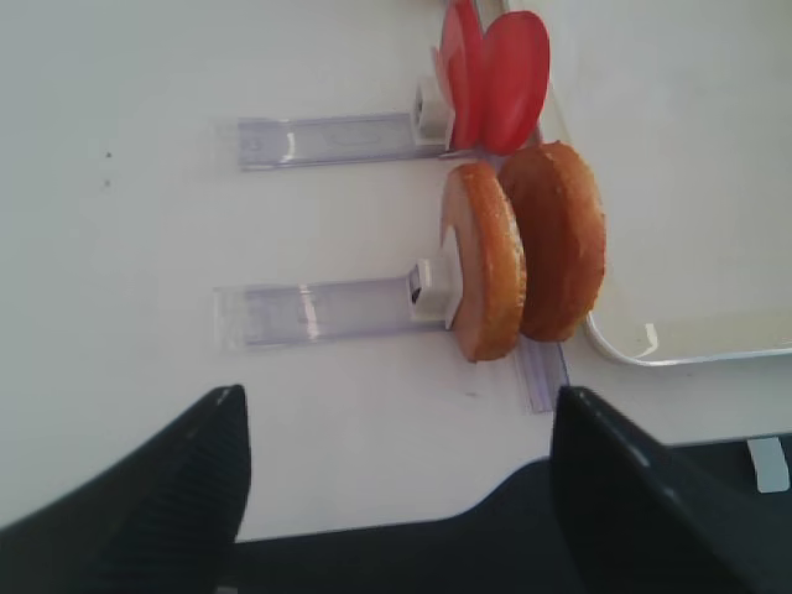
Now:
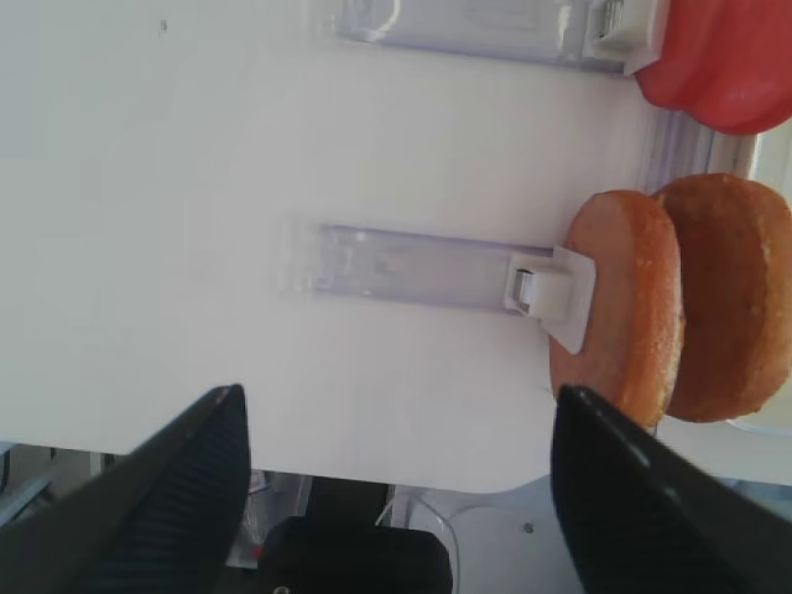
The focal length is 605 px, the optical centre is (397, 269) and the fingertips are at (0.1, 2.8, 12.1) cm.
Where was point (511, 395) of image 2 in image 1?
[443, 405]
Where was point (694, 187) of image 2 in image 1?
[511, 163]
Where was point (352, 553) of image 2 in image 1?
out of view
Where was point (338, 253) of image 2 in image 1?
[263, 311]
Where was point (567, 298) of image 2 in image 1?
[447, 269]
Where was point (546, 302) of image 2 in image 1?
[433, 278]
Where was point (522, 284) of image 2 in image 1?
[413, 279]
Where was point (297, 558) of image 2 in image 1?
out of view
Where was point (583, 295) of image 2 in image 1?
[455, 256]
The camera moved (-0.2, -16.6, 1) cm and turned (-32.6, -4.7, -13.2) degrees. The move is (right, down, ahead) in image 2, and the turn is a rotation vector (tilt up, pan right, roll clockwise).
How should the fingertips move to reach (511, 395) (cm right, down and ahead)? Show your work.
In image 1: (443, 405)
Lens distortion: small
Corrected for the turn = (443, 405) rotated by (32.6, 4.7, 13.2) degrees = (504, 66)
Parallax in y = 66 - 395 = -329 px
Pixels from centre = 66 - 269 = -203 px
Depth = (focal length * move down - pixels from centre * move ahead) / parallax = (605 * (-16.6) - (-203) * 1) / (-329) = (-10043 - (-203)) / (-329) = -9840 / (-329) = 29.9 cm
Right of the camera = (x - centre x) * depth / focal length = (511 - 397) * 29.9 / 605 = 5.6 cm
Down from the camera = (y - centre y) * depth / focal length = (395 - 269) * 29.9 / 605 = 6.2 cm
Offset = (right, down, depth) - fingertips = (5.6, 6.2, 29.9) - (0.1, 2.8, 12.1) = (5.5, 3.4, 17.8) cm
If I closed now, would that point be between the fingertips? no
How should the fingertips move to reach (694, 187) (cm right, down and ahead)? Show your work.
In image 1: (511, 163)
Lens distortion: small
Corrected for the turn = (511, 163) rotated by (32.6, 4.7, 13.2) degrees = (688, -238)
Parallax in y = -238 - 187 = -425 px
Pixels from centre = -238 - 269 = -507 px
Depth = (focal length * move down - pixels from centre * move ahead) / parallax = (605 * (-16.6) - (-507) * 1) / (-425) = (-10043 - (-507)) / (-425) = -9536 / (-425) = 22.4 cm
Right of the camera = (x - centre x) * depth / focal length = (694 - 397) * 22.4 / 605 = 11.0 cm
Down from the camera = (y - centre y) * depth / focal length = (187 - 269) * 22.4 / 605 = -3.0 cm
Offset = (right, down, depth) - fingertips = (11.0, -3.0, 22.4) - (0.1, 2.8, 12.1) = (10.9, -5.8, 10.3) cm
If I closed now, would that point be between the fingertips? no
